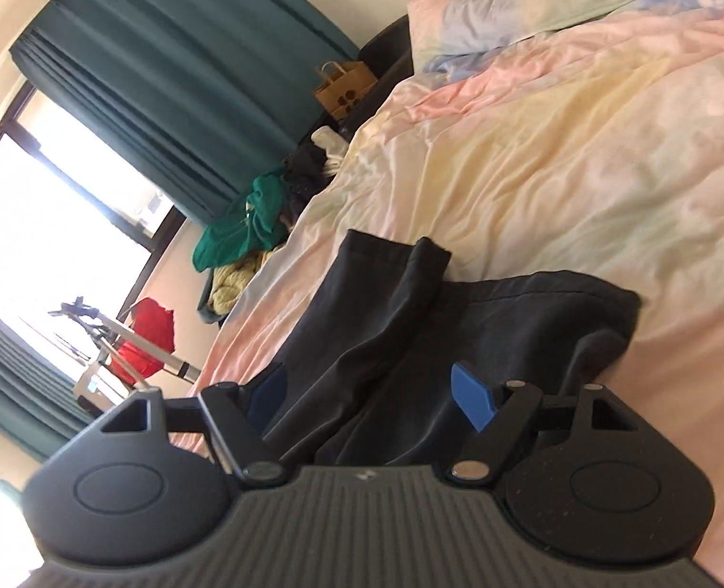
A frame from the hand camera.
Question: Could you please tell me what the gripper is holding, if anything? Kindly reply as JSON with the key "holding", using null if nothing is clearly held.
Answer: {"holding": null}

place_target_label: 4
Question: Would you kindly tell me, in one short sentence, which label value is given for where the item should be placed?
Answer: The given placement label is 4.

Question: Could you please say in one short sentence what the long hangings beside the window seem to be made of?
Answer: They seem to be made of fabric.

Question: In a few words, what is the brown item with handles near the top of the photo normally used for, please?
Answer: Carrying things

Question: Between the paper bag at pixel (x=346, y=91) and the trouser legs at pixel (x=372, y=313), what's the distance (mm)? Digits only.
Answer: 1481

